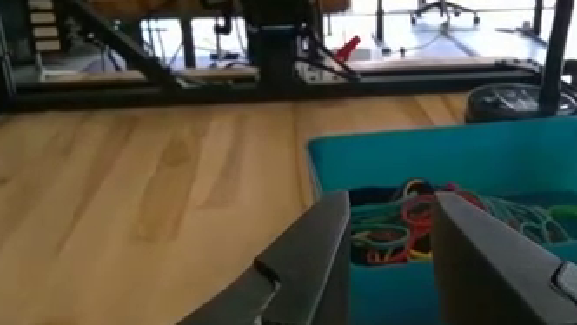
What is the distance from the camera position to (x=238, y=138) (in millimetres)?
643

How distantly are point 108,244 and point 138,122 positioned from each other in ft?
0.904

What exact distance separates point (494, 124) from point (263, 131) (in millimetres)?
281

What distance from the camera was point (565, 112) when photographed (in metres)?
0.613

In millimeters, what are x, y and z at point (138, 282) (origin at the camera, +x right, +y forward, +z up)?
(-103, 412, -83)

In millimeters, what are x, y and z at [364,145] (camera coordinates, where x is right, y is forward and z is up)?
(63, 466, 15)

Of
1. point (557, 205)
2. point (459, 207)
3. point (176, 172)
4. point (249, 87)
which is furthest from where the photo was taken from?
point (249, 87)

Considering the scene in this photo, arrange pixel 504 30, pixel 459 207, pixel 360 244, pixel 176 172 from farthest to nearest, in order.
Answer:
pixel 504 30
pixel 176 172
pixel 360 244
pixel 459 207

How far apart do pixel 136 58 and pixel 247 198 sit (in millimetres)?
324

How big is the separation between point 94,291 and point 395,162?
0.813 feet

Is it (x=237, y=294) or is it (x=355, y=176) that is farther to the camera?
(x=355, y=176)

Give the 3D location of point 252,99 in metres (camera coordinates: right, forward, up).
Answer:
(-0.046, 0.761, 0.084)

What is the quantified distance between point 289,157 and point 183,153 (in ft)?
0.371

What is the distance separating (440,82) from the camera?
0.768 m

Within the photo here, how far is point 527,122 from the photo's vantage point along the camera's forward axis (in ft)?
1.543

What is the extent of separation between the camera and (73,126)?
705mm

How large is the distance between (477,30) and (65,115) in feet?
11.241

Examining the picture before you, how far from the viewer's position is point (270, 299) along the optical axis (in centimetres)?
6.7

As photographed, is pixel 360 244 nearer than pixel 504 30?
Yes

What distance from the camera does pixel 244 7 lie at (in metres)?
0.565

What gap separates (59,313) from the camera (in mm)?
386

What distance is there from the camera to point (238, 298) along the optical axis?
0.067 meters

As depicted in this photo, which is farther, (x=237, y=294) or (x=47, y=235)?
(x=47, y=235)
